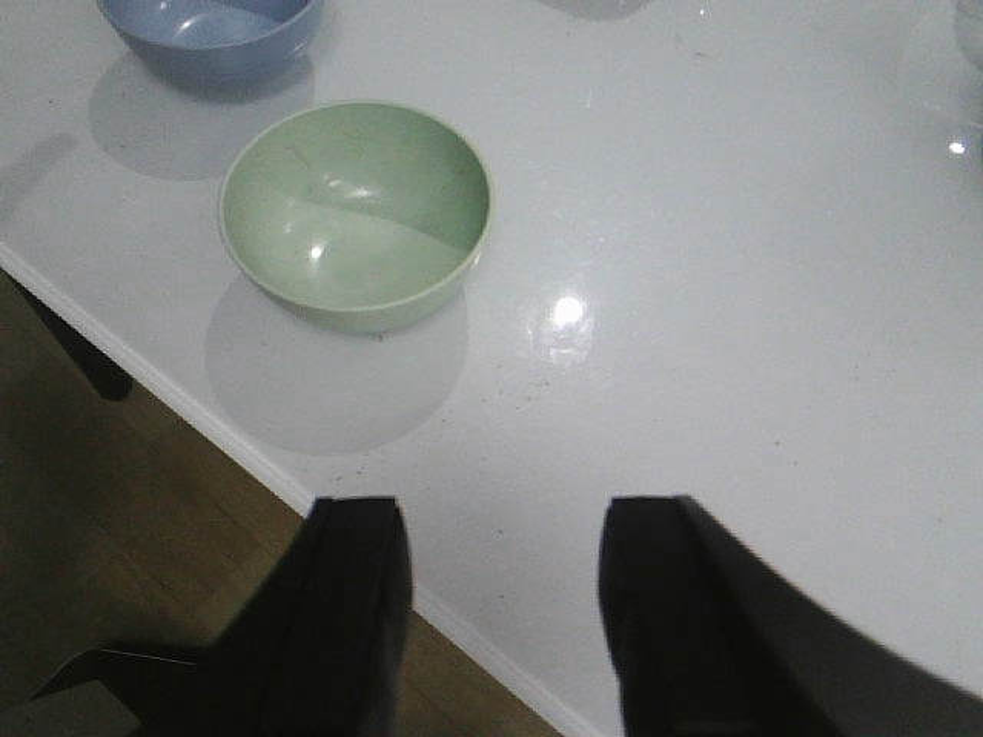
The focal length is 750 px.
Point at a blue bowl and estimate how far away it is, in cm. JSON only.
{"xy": [212, 31], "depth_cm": 51.1}
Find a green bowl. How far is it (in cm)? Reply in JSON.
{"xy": [354, 208], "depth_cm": 43.1}
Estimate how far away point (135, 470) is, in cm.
113.2
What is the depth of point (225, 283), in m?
0.415
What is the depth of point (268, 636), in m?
0.083
